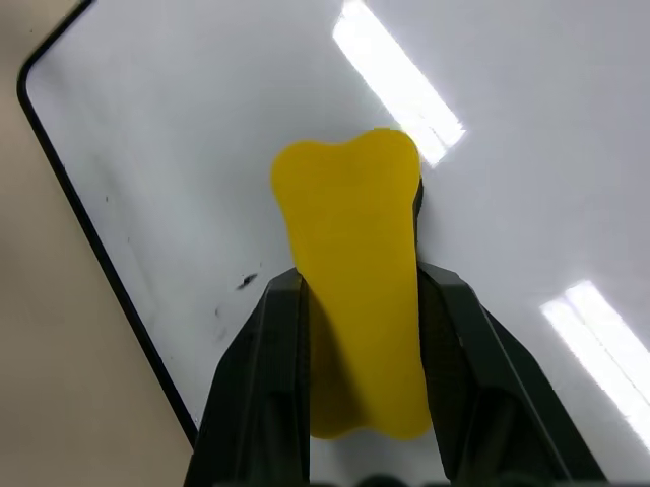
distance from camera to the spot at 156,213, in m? around 0.134 m
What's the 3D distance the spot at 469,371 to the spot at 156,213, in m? around 0.110 m
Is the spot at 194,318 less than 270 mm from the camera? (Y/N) Y
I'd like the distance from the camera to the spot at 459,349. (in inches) around 2.6 in
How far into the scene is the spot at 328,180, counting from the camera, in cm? around 9.0 cm
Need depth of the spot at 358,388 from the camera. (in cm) around 8.6 cm
